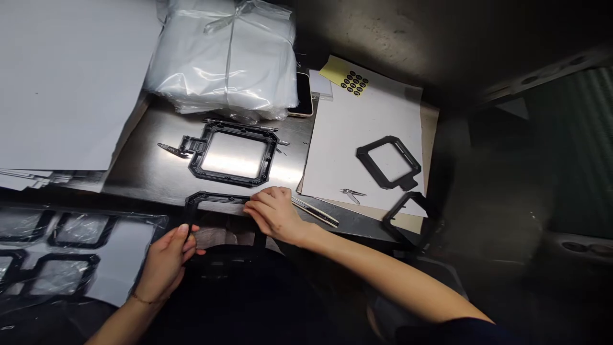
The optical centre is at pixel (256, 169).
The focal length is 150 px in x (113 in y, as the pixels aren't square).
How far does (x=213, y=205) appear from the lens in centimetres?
26.2

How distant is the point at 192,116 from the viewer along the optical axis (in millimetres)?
289

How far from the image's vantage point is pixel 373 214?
0.32 m

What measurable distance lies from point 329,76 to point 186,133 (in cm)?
39.9

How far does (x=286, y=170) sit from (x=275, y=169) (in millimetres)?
24

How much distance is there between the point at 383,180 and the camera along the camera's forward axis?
1.108 ft

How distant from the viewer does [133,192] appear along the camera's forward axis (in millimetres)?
244

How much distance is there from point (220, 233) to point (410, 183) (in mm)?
545

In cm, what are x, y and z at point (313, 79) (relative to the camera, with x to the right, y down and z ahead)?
(14.0, -29.3, 37.1)

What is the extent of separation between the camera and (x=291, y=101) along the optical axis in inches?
10.89

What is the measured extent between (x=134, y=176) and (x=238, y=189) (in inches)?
6.87

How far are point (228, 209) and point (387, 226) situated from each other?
13.49 inches

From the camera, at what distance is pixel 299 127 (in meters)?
0.34

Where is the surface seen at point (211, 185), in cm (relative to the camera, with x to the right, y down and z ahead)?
(-7.9, 3.8, 26.8)

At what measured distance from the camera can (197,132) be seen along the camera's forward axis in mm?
277

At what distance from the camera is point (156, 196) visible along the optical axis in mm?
247

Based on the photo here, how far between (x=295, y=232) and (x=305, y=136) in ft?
0.82

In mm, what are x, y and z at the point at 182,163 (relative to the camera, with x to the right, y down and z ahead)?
(-132, -13, 270)
